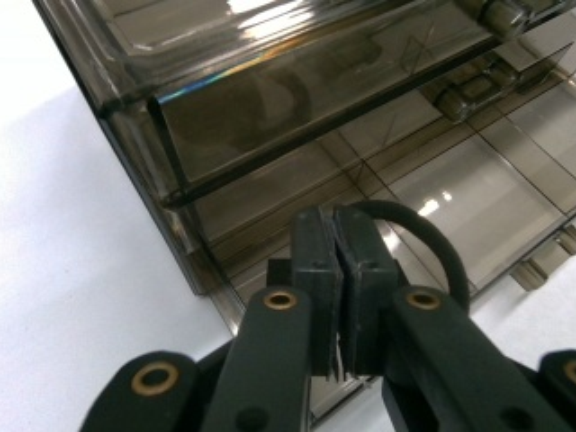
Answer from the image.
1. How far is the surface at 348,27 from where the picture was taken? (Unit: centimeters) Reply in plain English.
I'd estimate 8.1 cm.
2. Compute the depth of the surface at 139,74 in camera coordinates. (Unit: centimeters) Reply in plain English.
It's roughly 6.5 cm from the lens.
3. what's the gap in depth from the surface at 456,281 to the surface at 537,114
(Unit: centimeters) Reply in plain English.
The surface at 537,114 is 10.6 cm farther back.
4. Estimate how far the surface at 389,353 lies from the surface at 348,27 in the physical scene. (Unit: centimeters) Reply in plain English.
That's roughly 6.6 cm.
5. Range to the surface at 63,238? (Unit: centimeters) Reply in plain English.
Estimated at 16.1 cm.
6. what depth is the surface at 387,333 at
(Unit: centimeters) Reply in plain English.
It's 7.4 cm away.
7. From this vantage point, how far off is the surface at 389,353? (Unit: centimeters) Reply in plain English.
That's 7.5 cm.
